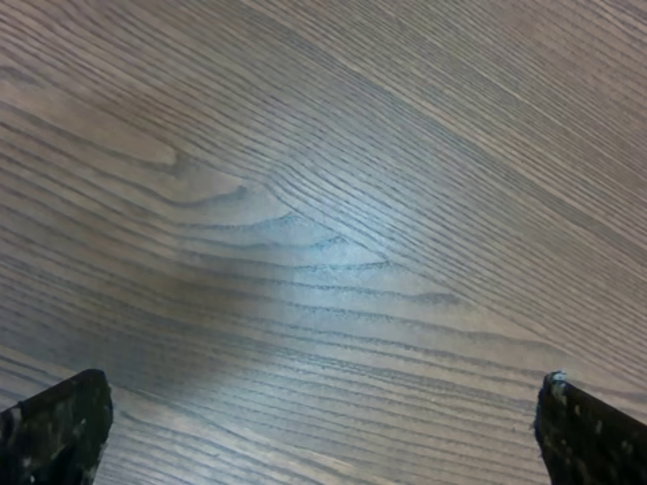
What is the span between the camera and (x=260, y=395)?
0.244 metres

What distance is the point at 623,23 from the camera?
301mm

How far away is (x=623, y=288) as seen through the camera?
30.7cm

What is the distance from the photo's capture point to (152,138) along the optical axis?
0.226 m

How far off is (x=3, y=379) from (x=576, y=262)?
1.124ft

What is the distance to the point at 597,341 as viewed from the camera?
30.2cm

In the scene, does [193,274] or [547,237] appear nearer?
[193,274]

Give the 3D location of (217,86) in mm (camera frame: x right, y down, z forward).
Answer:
(-56, -83, 234)

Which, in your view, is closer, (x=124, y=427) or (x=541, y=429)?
(x=541, y=429)

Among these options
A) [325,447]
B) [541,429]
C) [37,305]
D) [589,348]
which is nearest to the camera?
[541,429]

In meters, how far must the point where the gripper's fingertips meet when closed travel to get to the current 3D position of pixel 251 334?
0.153

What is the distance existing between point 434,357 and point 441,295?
39mm

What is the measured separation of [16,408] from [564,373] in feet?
1.039

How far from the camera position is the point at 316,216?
0.249m

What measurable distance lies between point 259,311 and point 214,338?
2.7 cm

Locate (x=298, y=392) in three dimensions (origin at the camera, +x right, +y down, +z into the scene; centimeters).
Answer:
(-1.4, 8.5, 24.9)

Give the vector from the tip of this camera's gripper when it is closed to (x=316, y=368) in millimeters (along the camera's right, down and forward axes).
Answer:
(-5, 38, 156)

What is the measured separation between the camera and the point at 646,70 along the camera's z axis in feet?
1.007

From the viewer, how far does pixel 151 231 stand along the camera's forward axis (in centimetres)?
22.8

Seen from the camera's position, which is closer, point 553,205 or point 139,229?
point 139,229

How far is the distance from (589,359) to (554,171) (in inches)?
5.25

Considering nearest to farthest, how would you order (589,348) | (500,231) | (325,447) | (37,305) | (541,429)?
(541,429)
(37,305)
(325,447)
(500,231)
(589,348)

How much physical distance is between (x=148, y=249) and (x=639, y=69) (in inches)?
13.73

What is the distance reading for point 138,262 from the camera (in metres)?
0.226

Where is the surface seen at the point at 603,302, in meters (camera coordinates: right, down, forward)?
(0.197, 0.042, 0.302)

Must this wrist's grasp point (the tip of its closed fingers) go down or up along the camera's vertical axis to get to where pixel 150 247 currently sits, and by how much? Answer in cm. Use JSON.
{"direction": "up", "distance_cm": 3.2}

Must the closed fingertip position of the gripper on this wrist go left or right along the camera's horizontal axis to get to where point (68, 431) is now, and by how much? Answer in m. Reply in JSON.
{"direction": "left", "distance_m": 0.048}
